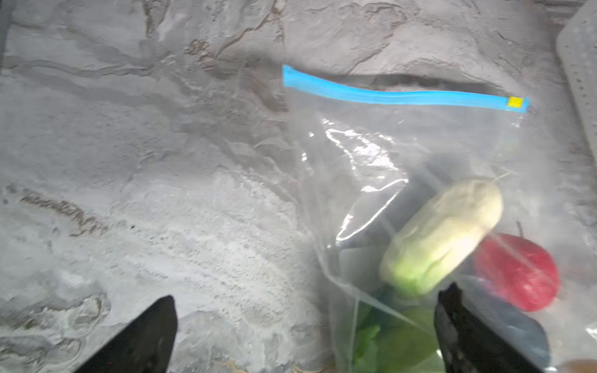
Point (567,39) is at a depth of thirty centimetres.
Of point (139,234) and point (444,181), the shallower in depth is point (139,234).
Measured point to point, point (444,181) and point (527,278) are ten centimetres apart.
Of point (527,278) and point (292,10), the more remote from the camera is point (292,10).
